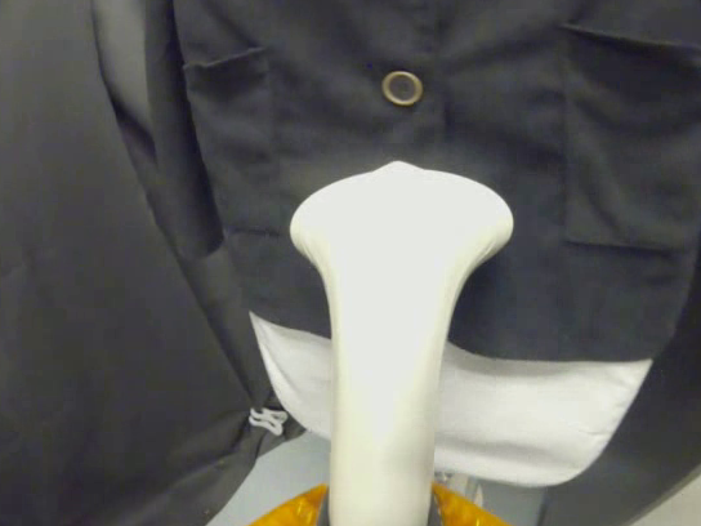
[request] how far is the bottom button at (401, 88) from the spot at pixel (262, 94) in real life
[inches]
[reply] ~2.8 inches
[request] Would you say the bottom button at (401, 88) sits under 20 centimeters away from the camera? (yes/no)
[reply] yes
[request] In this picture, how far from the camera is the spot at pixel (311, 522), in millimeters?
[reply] Close to 98 millimeters.
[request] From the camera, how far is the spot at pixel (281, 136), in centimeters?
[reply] Somewhere near 19.7 centimeters.
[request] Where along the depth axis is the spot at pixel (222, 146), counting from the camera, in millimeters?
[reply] 212 millimeters from the camera.
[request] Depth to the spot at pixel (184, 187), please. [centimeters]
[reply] Roughly 25.8 centimeters from the viewpoint.
